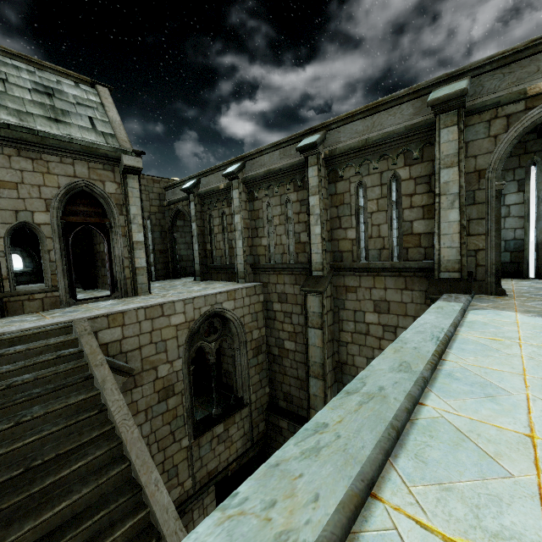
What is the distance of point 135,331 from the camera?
7348 millimetres

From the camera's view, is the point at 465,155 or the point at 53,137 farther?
the point at 53,137

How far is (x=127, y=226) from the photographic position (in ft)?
30.6

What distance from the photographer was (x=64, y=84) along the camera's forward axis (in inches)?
379

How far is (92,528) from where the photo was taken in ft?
12.9

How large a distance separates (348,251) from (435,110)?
4123mm

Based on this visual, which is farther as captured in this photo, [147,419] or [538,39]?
[147,419]

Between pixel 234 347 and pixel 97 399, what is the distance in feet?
17.7

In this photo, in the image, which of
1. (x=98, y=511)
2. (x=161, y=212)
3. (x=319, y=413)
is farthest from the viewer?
(x=161, y=212)

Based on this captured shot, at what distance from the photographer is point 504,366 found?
111 inches

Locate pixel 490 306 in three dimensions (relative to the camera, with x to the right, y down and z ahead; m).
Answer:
(4.24, 0.69, 5.23)

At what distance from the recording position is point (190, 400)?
8.69 m

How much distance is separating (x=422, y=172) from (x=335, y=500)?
25.5 feet

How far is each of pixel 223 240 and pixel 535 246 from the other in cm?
1114

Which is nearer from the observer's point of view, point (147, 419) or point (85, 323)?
point (85, 323)

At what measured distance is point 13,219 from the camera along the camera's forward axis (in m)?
7.18

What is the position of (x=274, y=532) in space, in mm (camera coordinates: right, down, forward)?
(17, 1165, 1208)

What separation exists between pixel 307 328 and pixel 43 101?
11155mm

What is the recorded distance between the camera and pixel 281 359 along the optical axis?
35.8 ft

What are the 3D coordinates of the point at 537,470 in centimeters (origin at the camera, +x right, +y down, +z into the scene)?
(152, 114, 155)

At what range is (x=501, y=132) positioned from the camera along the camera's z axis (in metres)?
5.87

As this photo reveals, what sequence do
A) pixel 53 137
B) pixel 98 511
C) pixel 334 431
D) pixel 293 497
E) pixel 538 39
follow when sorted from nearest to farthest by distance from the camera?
pixel 293 497, pixel 334 431, pixel 98 511, pixel 538 39, pixel 53 137

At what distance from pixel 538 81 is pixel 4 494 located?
1164 cm
